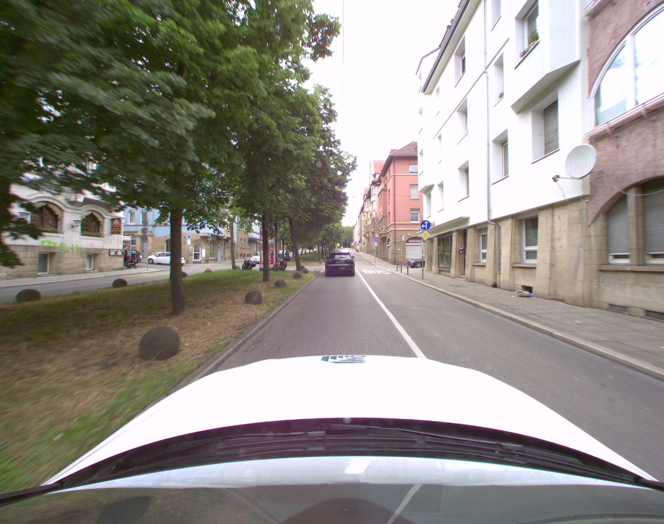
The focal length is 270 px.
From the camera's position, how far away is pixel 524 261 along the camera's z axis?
10201mm

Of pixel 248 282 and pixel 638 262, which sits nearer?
pixel 638 262

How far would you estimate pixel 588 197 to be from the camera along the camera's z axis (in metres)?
7.07

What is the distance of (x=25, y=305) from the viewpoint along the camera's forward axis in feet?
23.9

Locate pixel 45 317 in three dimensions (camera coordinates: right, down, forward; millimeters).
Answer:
(-5859, 1123, 5837)

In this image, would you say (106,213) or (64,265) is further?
(106,213)

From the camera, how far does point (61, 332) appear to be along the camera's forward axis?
4.53 m

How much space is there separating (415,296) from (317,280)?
6850 mm

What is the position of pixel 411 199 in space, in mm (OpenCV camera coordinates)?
(10766, -8370, 36029)

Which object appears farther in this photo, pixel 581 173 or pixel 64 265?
pixel 64 265

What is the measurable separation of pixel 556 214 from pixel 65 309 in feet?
44.2

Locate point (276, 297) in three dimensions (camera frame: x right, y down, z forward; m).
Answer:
(-1.76, 1.11, 8.86)

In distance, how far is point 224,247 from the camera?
4295 cm

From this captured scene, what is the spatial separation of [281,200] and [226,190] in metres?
2.94

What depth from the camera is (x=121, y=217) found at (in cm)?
2294

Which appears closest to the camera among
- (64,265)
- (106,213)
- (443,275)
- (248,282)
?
(248,282)

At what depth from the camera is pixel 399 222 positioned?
118 feet

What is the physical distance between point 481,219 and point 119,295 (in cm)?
1427

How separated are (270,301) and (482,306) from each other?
6172mm

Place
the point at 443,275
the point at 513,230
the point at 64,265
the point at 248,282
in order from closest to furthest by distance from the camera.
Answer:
1. the point at 513,230
2. the point at 248,282
3. the point at 443,275
4. the point at 64,265

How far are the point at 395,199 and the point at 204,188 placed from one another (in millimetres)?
27972

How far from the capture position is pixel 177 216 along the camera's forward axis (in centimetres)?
613

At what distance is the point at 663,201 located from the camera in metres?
5.61
